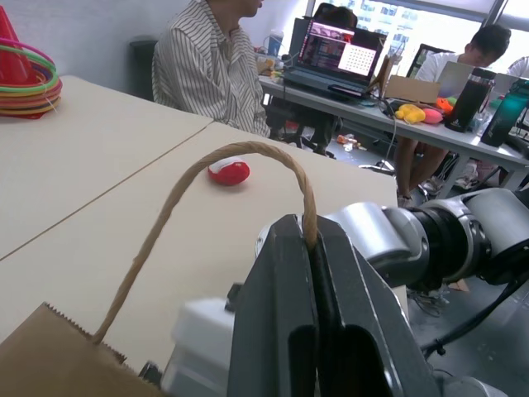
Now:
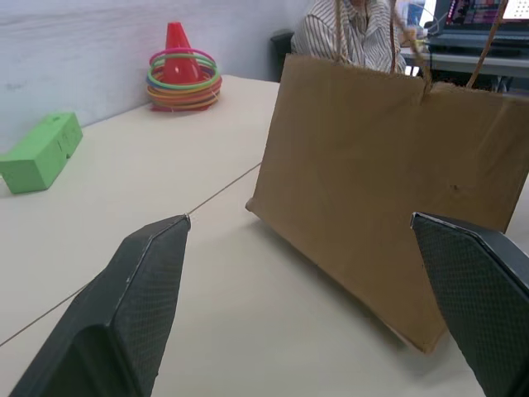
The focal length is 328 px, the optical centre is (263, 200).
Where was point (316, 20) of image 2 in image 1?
[184, 36]
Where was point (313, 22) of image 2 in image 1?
[180, 37]
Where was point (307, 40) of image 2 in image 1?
[173, 54]
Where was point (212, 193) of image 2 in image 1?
[33, 234]
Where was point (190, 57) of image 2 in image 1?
[17, 52]
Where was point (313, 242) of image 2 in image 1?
hidden
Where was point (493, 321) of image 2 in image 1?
on the gripper
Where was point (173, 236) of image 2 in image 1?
on the gripper
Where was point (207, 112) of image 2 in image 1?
[40, 121]
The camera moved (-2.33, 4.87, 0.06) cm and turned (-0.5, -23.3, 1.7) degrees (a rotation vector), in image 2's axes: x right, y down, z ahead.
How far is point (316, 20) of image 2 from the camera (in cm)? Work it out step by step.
In image 1: (184, 36)
Lens distortion: small
Corrected for the turn = (184, 36) rotated by (0.5, 23.3, -1.7) degrees = (314, 36)
Disparity in y = 36 - 20 = 16 px
Pixels from centre = 36 - 200 = -164 px
Depth = (focal length * move down - pixels from centre * move ahead) / disparity = (328 * 4.87 - (-164) * 0.06) / 16 = (1597.36 - (-9.84)) / 16 = 1607.2 / 16 = 100.5 cm
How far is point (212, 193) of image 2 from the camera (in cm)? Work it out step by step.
In image 1: (33, 234)
Lens distortion: small
Corrected for the turn = (33, 234) rotated by (0.5, 23.3, -1.7) degrees = (196, 230)
Disparity in y = 230 - 193 = 37 px
Pixels from centre = 230 - 200 = 30 px
Depth = (focal length * move down - pixels from centre * move ahead) / disparity = (328 * 4.87 - 30 * 0.06) / 37 = (1597.36 - 1.8) / 37 = 1595.56 / 37 = 43.1 cm
